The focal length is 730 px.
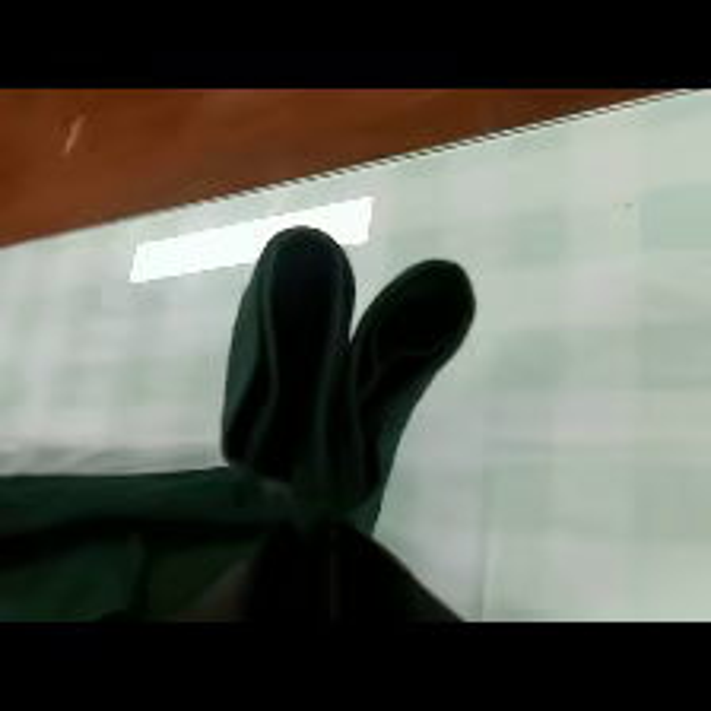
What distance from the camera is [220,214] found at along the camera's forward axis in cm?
58.5

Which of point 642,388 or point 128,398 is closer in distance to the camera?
point 642,388

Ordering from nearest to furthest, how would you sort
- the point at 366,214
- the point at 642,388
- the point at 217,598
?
the point at 217,598
the point at 642,388
the point at 366,214

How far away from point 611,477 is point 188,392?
0.301 meters

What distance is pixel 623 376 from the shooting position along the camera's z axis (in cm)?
37.5

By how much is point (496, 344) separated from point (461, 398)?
1.46 inches

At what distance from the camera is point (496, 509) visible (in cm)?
38.7

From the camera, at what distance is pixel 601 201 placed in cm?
41.6

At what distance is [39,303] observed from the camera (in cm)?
68.0

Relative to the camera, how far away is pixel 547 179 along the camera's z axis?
17.29 inches

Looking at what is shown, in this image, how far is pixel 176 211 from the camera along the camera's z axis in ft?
2.025

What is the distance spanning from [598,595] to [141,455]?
33.4 cm

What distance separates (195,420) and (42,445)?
166 mm

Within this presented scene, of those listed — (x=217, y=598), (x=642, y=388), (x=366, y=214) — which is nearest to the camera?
(x=217, y=598)

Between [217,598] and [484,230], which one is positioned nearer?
[217,598]

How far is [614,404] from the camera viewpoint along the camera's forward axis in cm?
37.3

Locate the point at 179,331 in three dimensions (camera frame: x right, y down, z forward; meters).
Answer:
(-0.100, -0.050, 0.565)

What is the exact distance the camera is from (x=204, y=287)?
567 mm

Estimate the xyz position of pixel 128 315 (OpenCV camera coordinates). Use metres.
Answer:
(-0.150, -0.067, 0.605)

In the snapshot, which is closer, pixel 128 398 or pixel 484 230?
pixel 484 230

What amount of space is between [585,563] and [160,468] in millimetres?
302

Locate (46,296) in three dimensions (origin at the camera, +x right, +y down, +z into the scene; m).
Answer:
(-0.245, -0.092, 0.679)

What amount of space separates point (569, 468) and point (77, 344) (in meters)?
0.428
